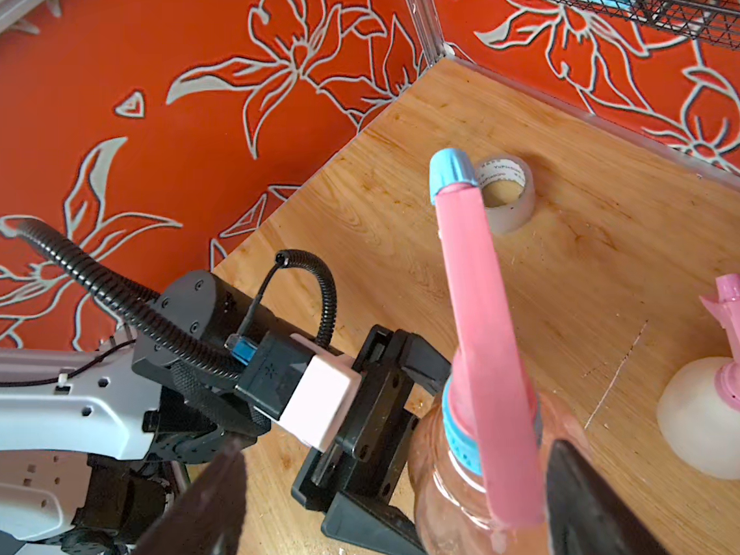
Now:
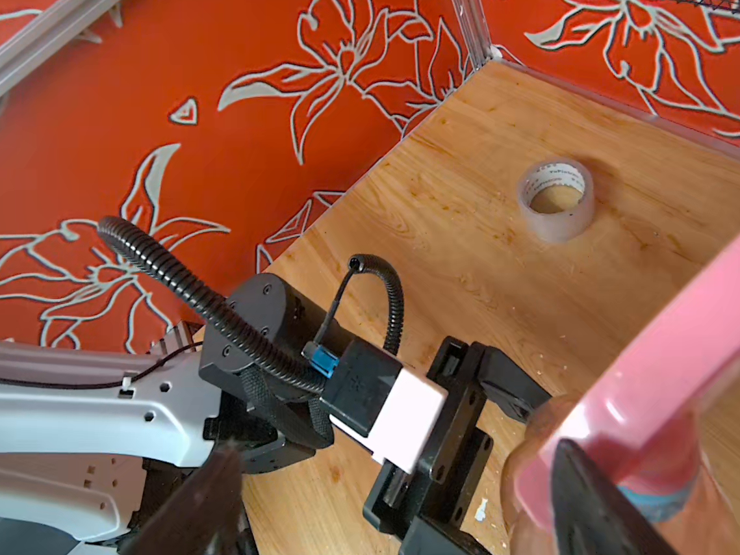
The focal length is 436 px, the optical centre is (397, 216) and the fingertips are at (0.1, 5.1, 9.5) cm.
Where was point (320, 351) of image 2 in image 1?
[242, 342]
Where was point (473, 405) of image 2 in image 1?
[398, 388]
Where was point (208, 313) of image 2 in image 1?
[123, 310]
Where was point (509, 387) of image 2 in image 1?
[427, 369]
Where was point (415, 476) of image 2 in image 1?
[341, 456]
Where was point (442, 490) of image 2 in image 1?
[369, 468]
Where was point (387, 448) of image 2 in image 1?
[304, 431]
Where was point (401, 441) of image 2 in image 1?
[313, 423]
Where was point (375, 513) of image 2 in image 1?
[302, 493]
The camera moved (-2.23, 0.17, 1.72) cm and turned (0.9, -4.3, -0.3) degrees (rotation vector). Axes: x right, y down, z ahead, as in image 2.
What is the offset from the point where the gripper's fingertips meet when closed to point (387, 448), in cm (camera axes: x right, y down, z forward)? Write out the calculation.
Match in image 1: (304, 431)
Lens distortion: small
Corrected for the turn = (304, 431) rotated by (-0.9, 4.3, 0.3) degrees = (336, 436)
Disparity in x = 336 - 387 = -51 px
Pixels from centre = 336 - 397 = -61 px
Depth = (focal length * move right - pixels from centre * move ahead) / disparity = (436 * (-2.23) - (-61) * 1.72) / (-51) = (-972.28 - (-104.92)) / (-51) = -867.36 / (-51) = 17.0 cm
Right of the camera ~ -0.4 cm
Down from the camera ~ 8.4 cm
From the fingertips = (right, down, depth) - fingertips = (-0.4, 8.4, 17.0) - (0.1, 5.1, 9.5) = (-0.5, 3.3, 7.5) cm
Would the fingertips close on that exact spot? no
